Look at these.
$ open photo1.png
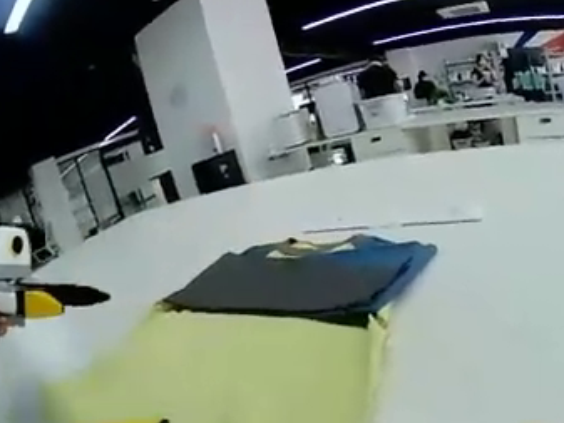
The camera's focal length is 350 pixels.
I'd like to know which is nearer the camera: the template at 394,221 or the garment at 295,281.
the garment
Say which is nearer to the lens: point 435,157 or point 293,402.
point 293,402
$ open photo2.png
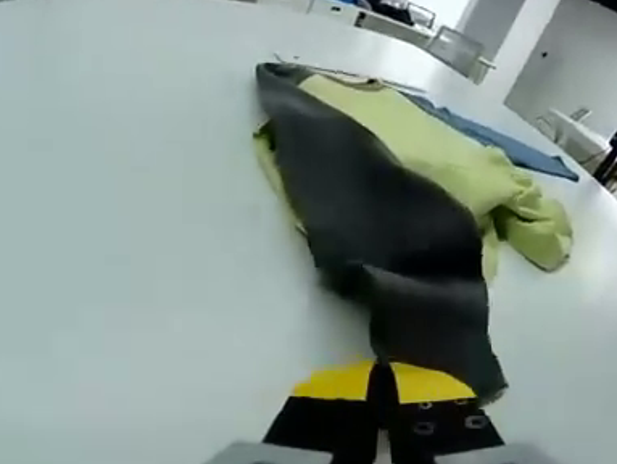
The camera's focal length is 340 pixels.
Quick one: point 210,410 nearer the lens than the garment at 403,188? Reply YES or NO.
YES
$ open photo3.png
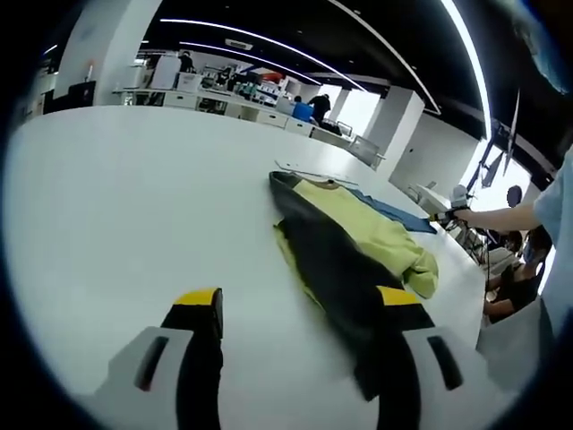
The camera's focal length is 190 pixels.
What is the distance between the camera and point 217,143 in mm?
444 mm
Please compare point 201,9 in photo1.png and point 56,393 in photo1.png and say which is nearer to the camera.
point 56,393 in photo1.png
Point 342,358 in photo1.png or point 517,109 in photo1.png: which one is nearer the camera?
point 342,358 in photo1.png
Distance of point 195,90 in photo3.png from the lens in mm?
1609 mm
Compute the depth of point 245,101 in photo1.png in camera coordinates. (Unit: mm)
2973 mm
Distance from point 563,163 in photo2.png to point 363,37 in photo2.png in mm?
632 mm
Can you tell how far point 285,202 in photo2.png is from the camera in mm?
217 mm
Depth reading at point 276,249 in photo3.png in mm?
218 mm
